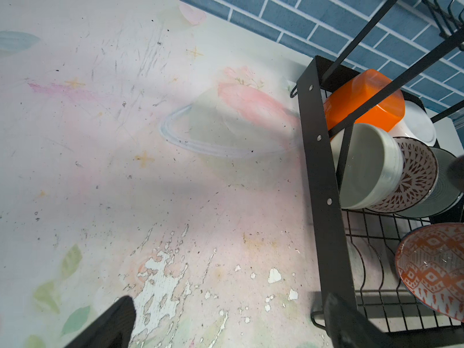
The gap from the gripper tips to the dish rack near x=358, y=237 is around 13 in.
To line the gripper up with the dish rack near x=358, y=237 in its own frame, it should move 9 in to the right and 5 in down.
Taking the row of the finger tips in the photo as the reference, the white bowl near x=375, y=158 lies above it.
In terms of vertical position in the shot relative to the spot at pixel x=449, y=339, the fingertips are further up.
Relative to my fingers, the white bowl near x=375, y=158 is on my right.
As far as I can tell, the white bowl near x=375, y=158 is 9 in from the camera.
